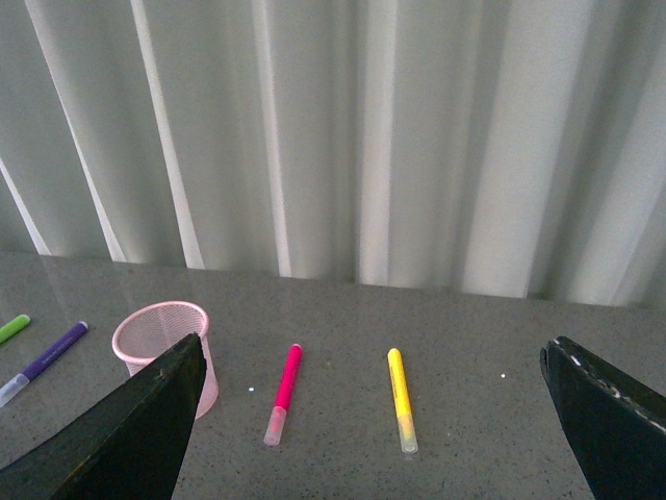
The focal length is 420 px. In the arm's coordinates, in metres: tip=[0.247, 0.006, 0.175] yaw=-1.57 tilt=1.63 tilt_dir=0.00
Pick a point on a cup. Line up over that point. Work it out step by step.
Cup: pixel (161, 335)
Spot straight below the gripper: below the picture
Gap right in the picture: about -0.200 m
Gap up in the picture: about 0.280 m
Picture right, in the arm's axes = (cos(yaw), sin(yaw)) = (cos(-1.57), sin(-1.57)) = (0.001, -1.000)
Picture up, in the arm's axes = (-sin(yaw), cos(yaw)) = (1.000, 0.001)
Move = gap right * picture right + gap up * picture up = -0.200 * (0.001, -1.000) + 0.280 * (1.000, 0.001) = (0.280, 0.200) m
Target = tip + move = (0.247, 0.006) + (0.280, 0.200) = (0.527, 0.206) m
Length of the move = sqrt(0.280^2 + 0.200^2) = 0.344 m
Lined up already (within 0.02 m)? 0.344 >= 0.02, so no
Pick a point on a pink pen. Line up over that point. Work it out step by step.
Pink pen: pixel (283, 394)
Spot straight below the gripper: below the picture
Gap right in the picture: about -0.070 m
Gap up in the picture: about 0.258 m
Picture right, in the arm's axes = (cos(yaw), sin(yaw)) = (cos(-1.57), sin(-1.57)) = (0.001, -1.000)
Picture up, in the arm's axes = (-sin(yaw), cos(yaw)) = (1.000, 0.001)
Move = gap right * picture right + gap up * picture up = -0.070 * (0.001, -1.000) + 0.258 * (1.000, 0.001) = (0.258, 0.070) m
Target = tip + move = (0.247, 0.006) + (0.258, 0.070) = (0.505, 0.076) m
Length of the move = sqrt(0.258^2 + 0.070^2) = 0.267 m
Lined up already (within 0.02 m)? 0.267 >= 0.02, so no
